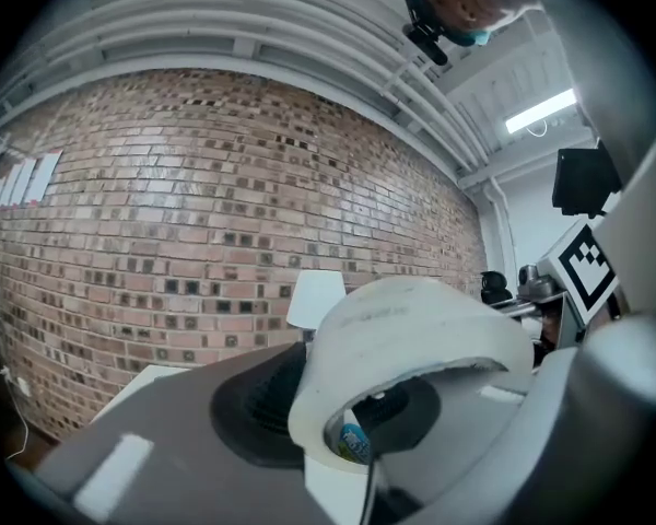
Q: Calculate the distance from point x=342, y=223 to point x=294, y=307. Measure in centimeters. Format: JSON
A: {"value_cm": 46.4}
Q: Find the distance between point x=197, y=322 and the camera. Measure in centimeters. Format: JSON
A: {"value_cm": 43.9}
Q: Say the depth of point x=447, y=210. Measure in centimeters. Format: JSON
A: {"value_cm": 141.7}
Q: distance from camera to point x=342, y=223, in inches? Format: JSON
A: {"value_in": 30.0}
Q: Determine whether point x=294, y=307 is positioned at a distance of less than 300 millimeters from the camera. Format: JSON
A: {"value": false}
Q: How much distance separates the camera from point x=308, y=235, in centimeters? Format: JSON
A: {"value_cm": 67.3}
